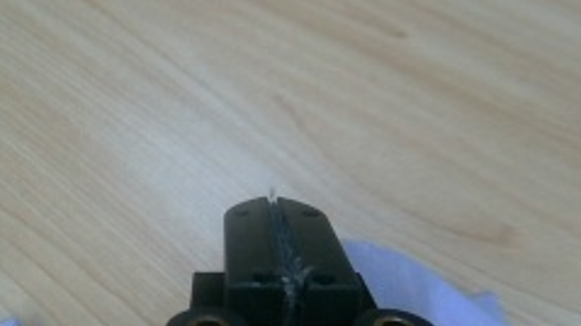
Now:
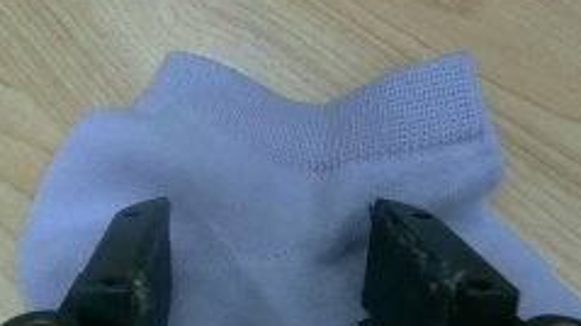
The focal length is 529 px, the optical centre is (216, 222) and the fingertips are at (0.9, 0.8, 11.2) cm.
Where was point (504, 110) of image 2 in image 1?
[550, 318]
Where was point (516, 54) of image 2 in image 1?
[550, 272]
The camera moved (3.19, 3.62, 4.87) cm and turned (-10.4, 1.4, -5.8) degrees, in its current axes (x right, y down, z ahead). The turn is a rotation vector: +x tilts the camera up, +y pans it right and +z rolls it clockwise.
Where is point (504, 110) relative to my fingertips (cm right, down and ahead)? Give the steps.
Match in image 1: (550, 318)
Lens distortion: small
Without the rotation = (550, 318) rotated by (10.4, -1.4, 5.8) degrees = (519, 252)
Shift in y = 252 - 110 = 142 px
Pixels from centre = 252 - 222 = 30 px
Depth = (focal length × move down - pixels from centre × move ahead) / shift = (529 × 3.62 - 30 × 4.87) / 142 = (1914.98 - 146.1) / 142 = 1768.88 / 142 = 12.5 cm
Right of the camera = (x - centre x) × depth / focal length = (504 - 216) × 12.5 / 529 = 6.8 cm
Down from the camera = (y - centre y) × depth / focal length = (110 - 222) × 12.5 / 529 = -2.6 cm
From the fingertips = (right, down, depth) - fingertips = (6.8, -2.6, 12.5) - (0.9, 0.8, 11.2) = (5.9, -3.4, 1.3) cm
If I closed now, would that point be between the fingertips? no
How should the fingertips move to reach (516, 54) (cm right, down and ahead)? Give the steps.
Match in image 1: (550, 272)
Lens distortion: small
Without the rotation = (550, 272) rotated by (10.4, -1.4, 5.8) degrees = (528, 208)
Shift in y = 208 - 54 = 154 px
Pixels from centre = 208 - 222 = -14 px
Depth = (focal length × move down - pixels from centre × move ahead) / shift = (529 × 3.62 - (-14) × 4.87) / 154 = (1914.98 - (-68.18)) / 154 = 1983.16 / 154 = 12.9 cm
Right of the camera = (x - centre x) × depth / focal length = (516 - 216) × 12.9 / 529 = 7.3 cm
Down from the camera = (y - centre y) × depth / focal length = (54 - 222) × 12.9 / 529 = -4.1 cm
From the fingertips = (right, down, depth) - fingertips = (7.3, -4.1, 12.9) - (0.9, 0.8, 11.2) = (6.4, -4.9, 1.7) cm
If I closed now, would that point be between the fingertips? no
